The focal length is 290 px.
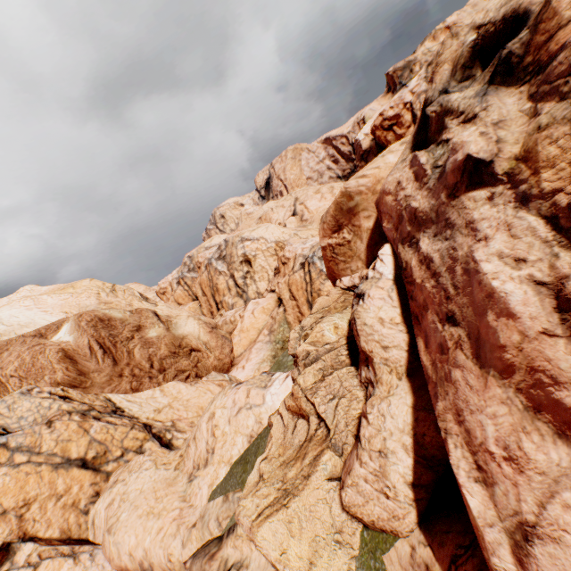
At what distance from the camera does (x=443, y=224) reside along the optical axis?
15.0 feet

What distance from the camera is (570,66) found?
3.35 m

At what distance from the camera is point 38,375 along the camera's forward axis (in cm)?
1755

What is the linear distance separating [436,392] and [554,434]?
151 centimetres

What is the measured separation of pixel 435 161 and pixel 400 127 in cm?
6140

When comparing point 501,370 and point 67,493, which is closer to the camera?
point 501,370

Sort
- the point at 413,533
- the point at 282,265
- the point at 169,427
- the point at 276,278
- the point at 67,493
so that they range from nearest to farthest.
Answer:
the point at 413,533, the point at 67,493, the point at 169,427, the point at 282,265, the point at 276,278

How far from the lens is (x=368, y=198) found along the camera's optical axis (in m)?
7.86

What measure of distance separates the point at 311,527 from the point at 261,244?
137 feet

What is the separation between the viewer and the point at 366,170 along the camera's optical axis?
7.93 metres

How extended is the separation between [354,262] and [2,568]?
17179 mm

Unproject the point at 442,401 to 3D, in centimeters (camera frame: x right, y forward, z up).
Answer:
(217, 396, -162)

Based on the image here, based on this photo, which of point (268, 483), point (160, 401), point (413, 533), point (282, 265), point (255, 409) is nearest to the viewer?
point (413, 533)

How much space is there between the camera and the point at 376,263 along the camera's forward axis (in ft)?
21.6

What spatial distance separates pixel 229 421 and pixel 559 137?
12.8m

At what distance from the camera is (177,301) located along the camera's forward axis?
63312mm

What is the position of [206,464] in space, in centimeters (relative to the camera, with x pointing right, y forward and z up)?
(-320, 1157, -725)

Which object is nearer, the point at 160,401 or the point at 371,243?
the point at 371,243

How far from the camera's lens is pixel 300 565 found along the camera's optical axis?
5871 millimetres

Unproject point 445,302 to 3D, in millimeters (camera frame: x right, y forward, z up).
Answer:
(2353, 4195, -256)

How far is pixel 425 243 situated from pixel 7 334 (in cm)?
3670

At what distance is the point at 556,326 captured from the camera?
2.72m

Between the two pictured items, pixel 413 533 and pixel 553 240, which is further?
pixel 413 533
